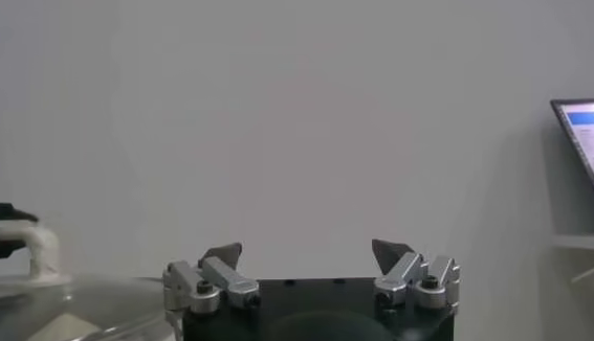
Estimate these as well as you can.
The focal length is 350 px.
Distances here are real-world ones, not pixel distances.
(1) how far apart the spot at pixel 477,116 and the spot at pixel 39,179
Answer in a sentence.
Solution: The spot at pixel 39,179 lies at a distance from the spot at pixel 477,116 of about 32.6 inches.
(2) For this image, determine the depth of the spot at pixel 588,39. Answer in a sentence.
Solution: Measured from the camera, the spot at pixel 588,39 is 28.9 inches away.
(3) Which sits closer to the camera, the spot at pixel 39,179 or the spot at pixel 488,38, in this frame? Answer in a sentence.
Solution: The spot at pixel 39,179 and the spot at pixel 488,38 differ in depth, and the closer of them is the spot at pixel 39,179.
